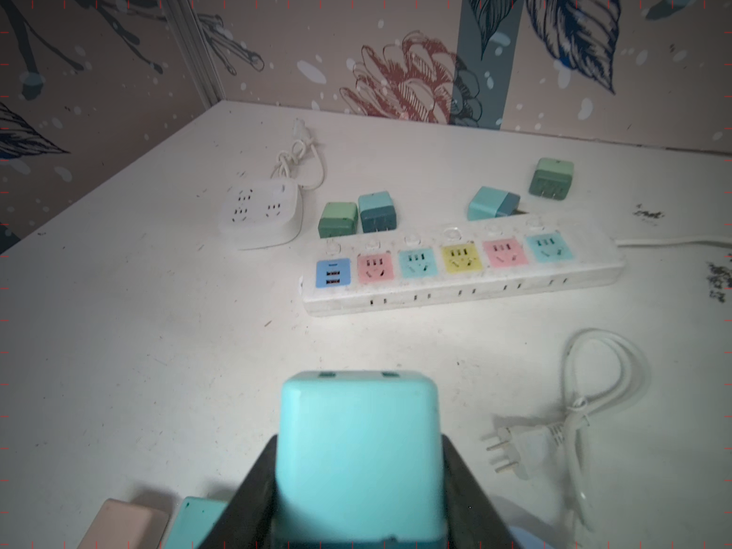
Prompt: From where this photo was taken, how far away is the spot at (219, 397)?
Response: Approximately 27.9cm.

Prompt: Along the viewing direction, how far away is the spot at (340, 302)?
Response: Approximately 30.1cm.

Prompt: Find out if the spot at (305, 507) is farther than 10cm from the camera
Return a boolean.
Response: False

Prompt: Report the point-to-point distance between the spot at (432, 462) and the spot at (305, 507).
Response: Approximately 3.1cm.

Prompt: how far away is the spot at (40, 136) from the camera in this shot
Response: Approximately 49.7cm.

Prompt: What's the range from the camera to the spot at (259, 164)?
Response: Approximately 51.3cm.

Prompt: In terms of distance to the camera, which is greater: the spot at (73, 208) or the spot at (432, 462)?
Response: The spot at (73, 208).

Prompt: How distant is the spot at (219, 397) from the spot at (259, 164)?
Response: Approximately 36.1cm.

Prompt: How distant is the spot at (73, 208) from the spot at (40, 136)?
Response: Approximately 12.9cm.

